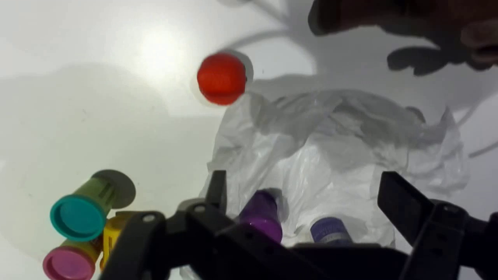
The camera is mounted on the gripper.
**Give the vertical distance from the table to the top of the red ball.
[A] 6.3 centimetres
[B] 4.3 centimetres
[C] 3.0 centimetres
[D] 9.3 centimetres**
B

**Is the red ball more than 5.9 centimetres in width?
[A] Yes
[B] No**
B

